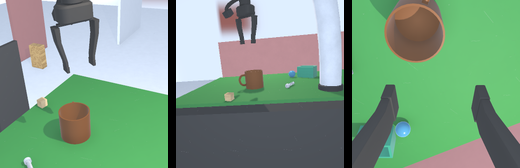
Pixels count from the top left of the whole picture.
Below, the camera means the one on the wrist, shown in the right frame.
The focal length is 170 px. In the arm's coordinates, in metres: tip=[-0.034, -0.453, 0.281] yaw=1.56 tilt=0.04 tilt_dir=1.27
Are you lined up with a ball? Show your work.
Ball: pixel (402, 129)
Where the gripper would land: (430, 21)
Gap right in the picture ≈ -0.079 m
Gap up in the picture ≈ -0.273 m
Picture right, in the arm's axes = (cos(yaw), sin(yaw)) = (cos(1.56), sin(1.56)) = (0.011, 1.000)
Picture up, in the arm's axes = (-sin(yaw), cos(yaw)) = (-1.000, 0.011)
Move = gap right * picture right + gap up * picture up = -0.079 * (0.011, 1.000) + (-0.273) * (-1.000, 0.011) = (0.272, -0.082) m
Target = tip + move = (-0.034, -0.453) + (0.272, -0.082) = (0.238, -0.535) m
Distance to move = sqrt(0.272^2 + (-0.082)^2) = 0.284 m
Lined up (within 0.02 m)? 0.284 >= 0.02, so no
